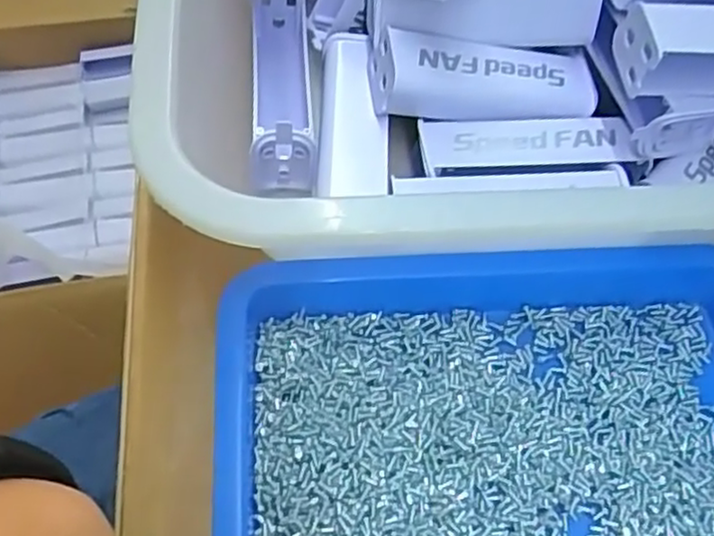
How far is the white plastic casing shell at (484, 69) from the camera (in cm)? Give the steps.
Endpoints: (369, 69), (596, 92)
Physical span ≈ 10.1 cm
Apparent span = √((596 − 369)² + (92 − 69)²) = 228 px
Focal length ≈ 720 px
Distance = focal length × physical span ÷ apparent span = 720 × 10.1 ÷ 228 = 31.9 cm
